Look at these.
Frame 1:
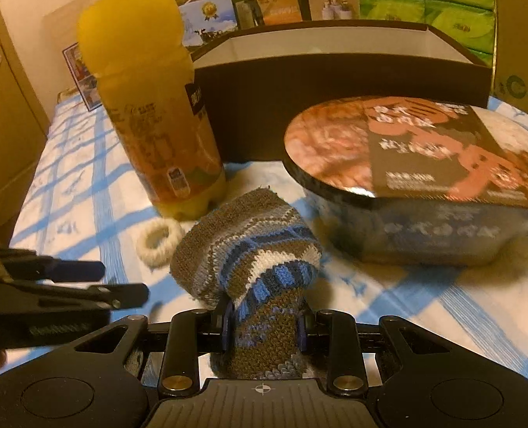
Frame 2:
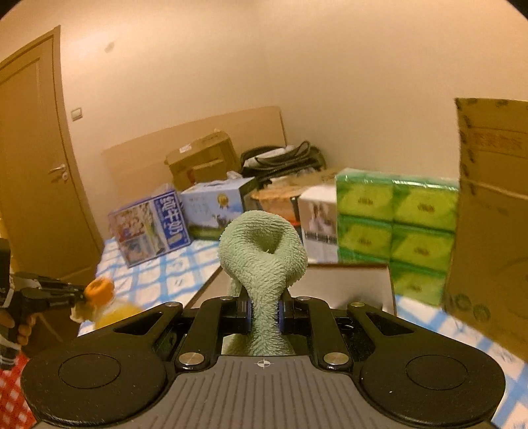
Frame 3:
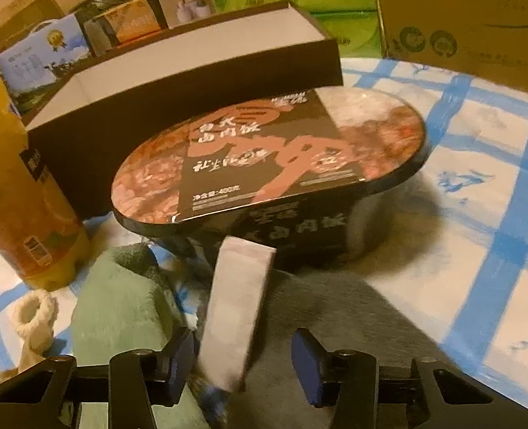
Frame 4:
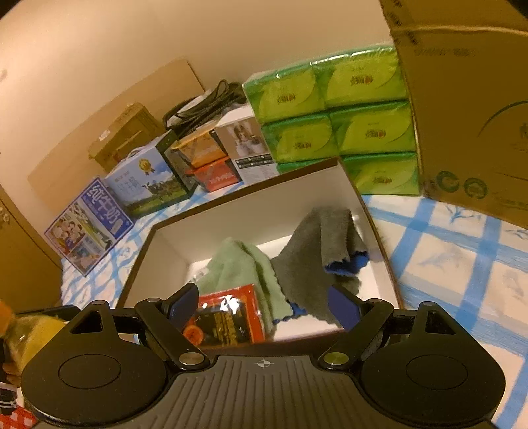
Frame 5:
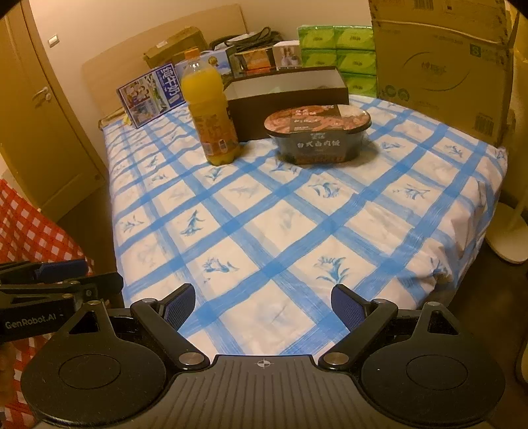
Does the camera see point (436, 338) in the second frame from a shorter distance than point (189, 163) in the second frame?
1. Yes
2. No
1.

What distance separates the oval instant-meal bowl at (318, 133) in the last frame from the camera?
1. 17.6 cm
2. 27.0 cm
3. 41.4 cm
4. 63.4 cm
3.

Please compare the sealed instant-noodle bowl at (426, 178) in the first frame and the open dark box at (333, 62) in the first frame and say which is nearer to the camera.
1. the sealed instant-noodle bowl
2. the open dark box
1.

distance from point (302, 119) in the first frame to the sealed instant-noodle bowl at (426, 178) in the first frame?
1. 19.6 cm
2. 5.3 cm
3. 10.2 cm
3.

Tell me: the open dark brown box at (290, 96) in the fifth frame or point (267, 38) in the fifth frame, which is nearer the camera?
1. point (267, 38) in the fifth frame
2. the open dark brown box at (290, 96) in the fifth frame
2.

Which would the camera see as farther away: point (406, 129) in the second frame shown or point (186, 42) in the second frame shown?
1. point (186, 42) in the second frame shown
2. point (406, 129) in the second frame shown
1.

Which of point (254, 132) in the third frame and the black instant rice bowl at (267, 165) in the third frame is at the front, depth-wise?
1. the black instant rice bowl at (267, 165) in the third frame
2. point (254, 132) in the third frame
1.

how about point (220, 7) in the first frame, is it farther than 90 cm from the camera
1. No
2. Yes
1.

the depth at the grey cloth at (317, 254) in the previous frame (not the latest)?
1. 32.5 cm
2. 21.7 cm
1.

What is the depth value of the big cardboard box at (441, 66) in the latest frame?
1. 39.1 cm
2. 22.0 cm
1.

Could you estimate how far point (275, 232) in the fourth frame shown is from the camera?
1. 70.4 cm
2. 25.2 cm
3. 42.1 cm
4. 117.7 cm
3.

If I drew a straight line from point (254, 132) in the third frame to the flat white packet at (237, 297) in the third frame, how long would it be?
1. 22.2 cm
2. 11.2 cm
2.

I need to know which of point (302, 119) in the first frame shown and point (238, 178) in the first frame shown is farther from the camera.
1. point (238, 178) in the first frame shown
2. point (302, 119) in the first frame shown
1.

